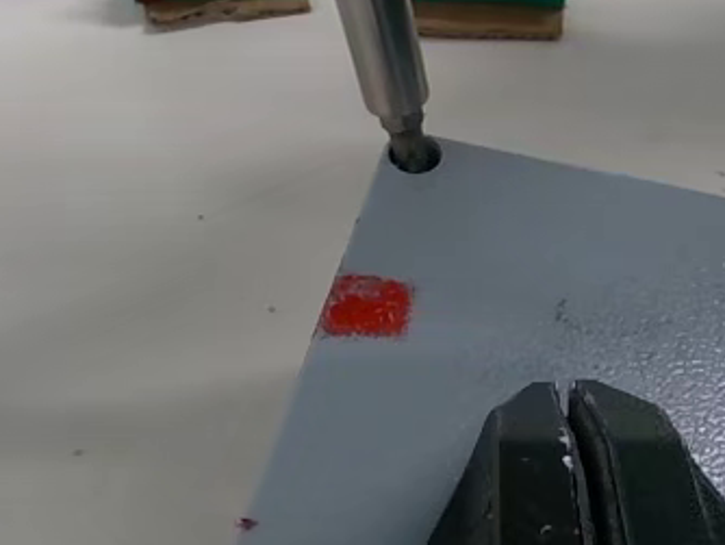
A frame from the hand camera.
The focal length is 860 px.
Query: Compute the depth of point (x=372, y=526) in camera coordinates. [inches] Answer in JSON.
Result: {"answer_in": 3}
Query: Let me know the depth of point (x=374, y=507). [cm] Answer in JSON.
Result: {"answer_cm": 9}
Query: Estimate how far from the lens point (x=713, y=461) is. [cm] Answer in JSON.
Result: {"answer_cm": 9}
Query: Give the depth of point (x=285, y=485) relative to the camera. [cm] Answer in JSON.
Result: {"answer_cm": 9}
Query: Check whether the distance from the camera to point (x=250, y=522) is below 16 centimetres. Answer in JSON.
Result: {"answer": true}
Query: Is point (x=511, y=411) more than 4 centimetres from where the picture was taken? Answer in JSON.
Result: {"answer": true}
